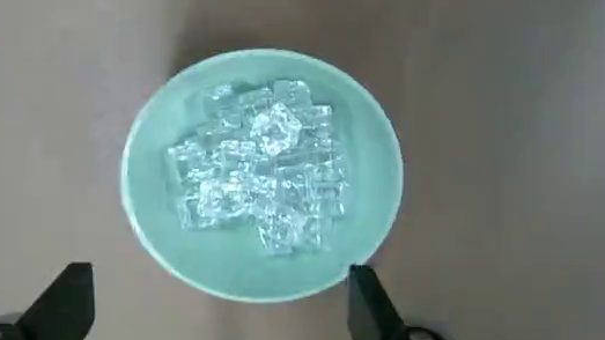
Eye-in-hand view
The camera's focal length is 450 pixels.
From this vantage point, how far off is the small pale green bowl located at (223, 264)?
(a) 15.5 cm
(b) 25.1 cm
(b) 25.1 cm
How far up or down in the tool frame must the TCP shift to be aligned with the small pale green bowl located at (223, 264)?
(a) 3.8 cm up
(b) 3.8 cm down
(b) 3.8 cm down
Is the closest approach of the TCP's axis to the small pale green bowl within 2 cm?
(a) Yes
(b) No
(b) No
